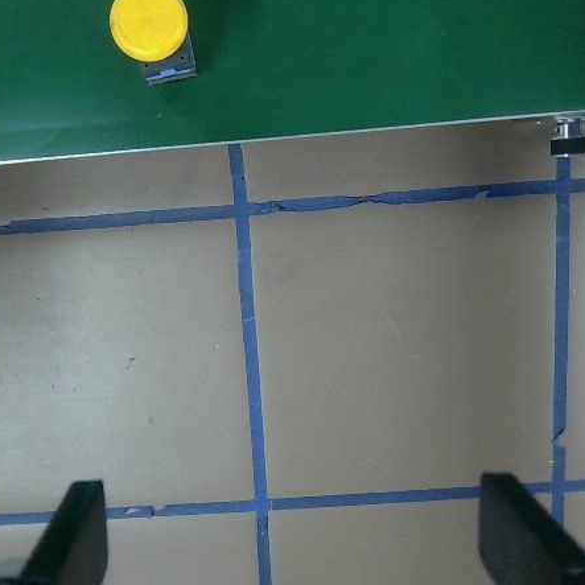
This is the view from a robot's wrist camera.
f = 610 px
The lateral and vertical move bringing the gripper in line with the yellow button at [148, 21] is two inches left and seven inches up.
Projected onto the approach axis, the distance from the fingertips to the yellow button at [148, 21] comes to seven inches.
